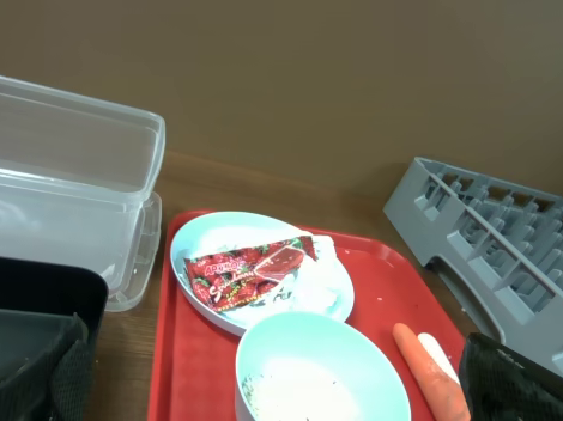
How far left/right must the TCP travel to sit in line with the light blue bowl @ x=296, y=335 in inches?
right 0.7 inches
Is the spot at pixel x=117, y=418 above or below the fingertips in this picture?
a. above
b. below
b
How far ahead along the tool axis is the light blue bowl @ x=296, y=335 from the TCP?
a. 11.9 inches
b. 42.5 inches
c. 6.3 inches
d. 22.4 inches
c
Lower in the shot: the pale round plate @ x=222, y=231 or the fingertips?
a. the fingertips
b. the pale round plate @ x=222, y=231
a
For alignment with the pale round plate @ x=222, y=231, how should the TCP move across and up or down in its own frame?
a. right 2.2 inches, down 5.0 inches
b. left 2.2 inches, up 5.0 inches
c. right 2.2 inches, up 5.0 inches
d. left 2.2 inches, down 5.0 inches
d
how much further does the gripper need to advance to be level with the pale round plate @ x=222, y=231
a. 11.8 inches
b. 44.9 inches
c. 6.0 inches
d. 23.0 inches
a
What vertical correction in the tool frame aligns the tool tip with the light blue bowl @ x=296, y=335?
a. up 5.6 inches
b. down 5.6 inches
b
